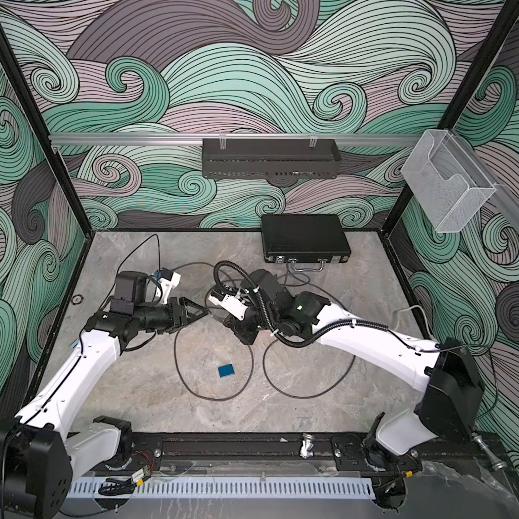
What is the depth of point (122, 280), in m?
0.631
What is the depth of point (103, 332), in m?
0.560
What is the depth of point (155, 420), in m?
0.801
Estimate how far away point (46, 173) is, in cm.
100.4
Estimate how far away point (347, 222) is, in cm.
125.8
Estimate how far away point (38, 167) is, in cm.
96.2
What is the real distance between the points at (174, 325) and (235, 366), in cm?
30.9
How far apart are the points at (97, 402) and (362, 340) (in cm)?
69.1
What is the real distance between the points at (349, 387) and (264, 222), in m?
0.621
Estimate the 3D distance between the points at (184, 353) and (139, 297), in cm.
33.2
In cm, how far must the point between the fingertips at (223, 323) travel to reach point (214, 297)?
11.8
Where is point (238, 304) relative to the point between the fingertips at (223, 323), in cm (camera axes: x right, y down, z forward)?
3.3, -6.4, -9.7
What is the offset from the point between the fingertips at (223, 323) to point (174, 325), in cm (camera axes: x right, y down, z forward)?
-10.5, -1.9, -11.1
